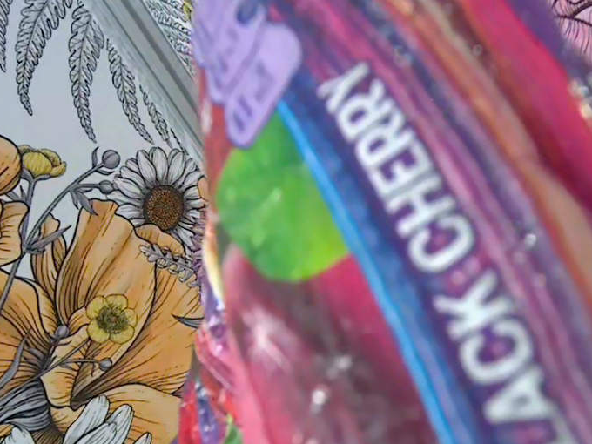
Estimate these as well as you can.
<question>Tell me how far into the scene the spot at (93, 58) sits, measured from the camera. (Unit: centimetres)</question>
<answer>72.4</answer>
<question>Quick one: depth of the spot at (3, 69), in centimetres?</question>
<answer>67.1</answer>
<question>So how far away from us is the spot at (60, 209) in this picture, in centimetres?</question>
<answer>71.3</answer>
<question>Find the depth of the spot at (137, 101). (Unit: centimetres)</question>
<answer>75.8</answer>
<question>Distance between the spot at (60, 209) and the spot at (148, 273) please
(Unit: centimetres)</question>
<answer>12.5</answer>
